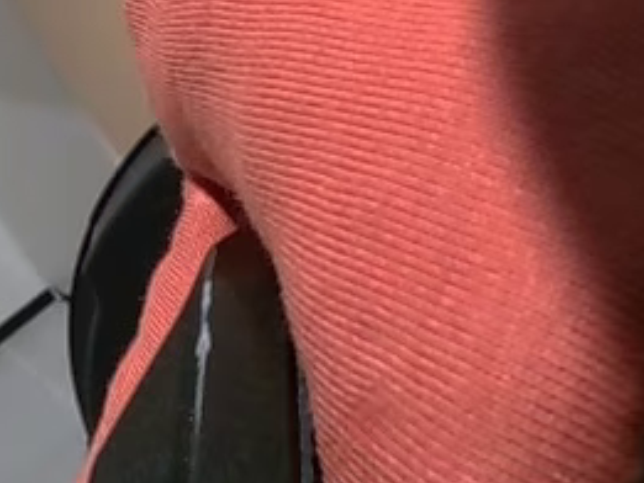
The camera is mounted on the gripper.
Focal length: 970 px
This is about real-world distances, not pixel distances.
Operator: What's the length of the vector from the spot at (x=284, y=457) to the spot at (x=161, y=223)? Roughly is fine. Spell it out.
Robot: thirty-one centimetres
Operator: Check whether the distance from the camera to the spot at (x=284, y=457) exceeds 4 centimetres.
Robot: yes
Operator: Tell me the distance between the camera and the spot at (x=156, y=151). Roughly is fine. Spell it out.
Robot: thirty-eight centimetres
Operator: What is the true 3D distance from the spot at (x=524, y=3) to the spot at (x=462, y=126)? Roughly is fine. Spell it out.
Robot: one centimetre
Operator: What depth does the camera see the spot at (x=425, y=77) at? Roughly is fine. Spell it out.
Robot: eight centimetres
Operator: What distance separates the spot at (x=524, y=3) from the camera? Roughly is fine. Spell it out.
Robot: seven centimetres
